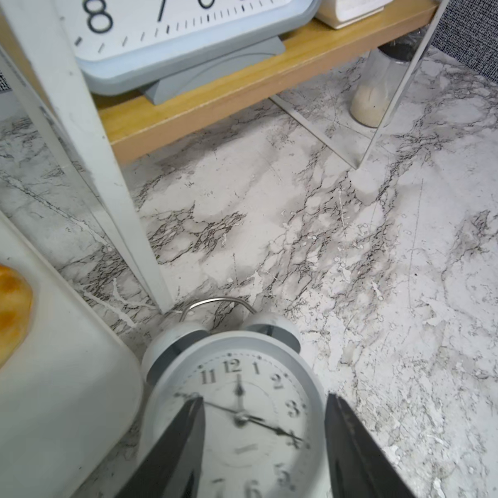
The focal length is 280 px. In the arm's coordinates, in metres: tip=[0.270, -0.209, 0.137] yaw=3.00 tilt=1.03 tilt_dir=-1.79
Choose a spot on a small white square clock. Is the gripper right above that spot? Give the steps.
Small white square clock: at (137, 40)
Where the gripper would land: (244, 421)
Error right in the image ≈ -0.056 m
Error up in the image ≈ 0.121 m
Image right, in the arm's axes = (cos(yaw), sin(yaw)) = (cos(3.00), sin(3.00)) = (-0.990, 0.141)
Image up, in the arm's axes = (-sin(yaw), cos(yaw)) = (-0.141, -0.990)
Move = error right * image right + error up * image up = -0.056 * (-0.990, 0.141) + 0.121 * (-0.141, -0.990) = (0.038, -0.128) m
New position = tip + move = (0.270, -0.209) + (0.038, -0.128) = (0.308, -0.337) m
Length of the move = sqrt(0.038^2 + (-0.128)^2) = 0.134 m
Lined up (within 0.02 m)? 0.134 >= 0.02, so no
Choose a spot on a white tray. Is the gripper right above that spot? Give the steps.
White tray: at (18, 440)
Where the gripper would land: (244, 421)
Error right in the image ≈ -0.143 m
Error up in the image ≈ -0.008 m
Image right, in the arm's axes = (cos(yaw), sin(yaw)) = (cos(3.00), sin(3.00)) = (-0.990, 0.141)
Image up, in the arm's axes = (-sin(yaw), cos(yaw)) = (-0.141, -0.990)
Move = error right * image right + error up * image up = -0.143 * (-0.990, 0.141) + (-0.008) * (-0.141, -0.990) = (0.143, -0.012) m
New position = tip + move = (0.270, -0.209) + (0.143, -0.012) = (0.413, -0.221) m
Length of the move = sqrt(0.143^2 + (-0.012)^2) = 0.144 m
Lined up (within 0.02 m)? 0.144 >= 0.02, so no
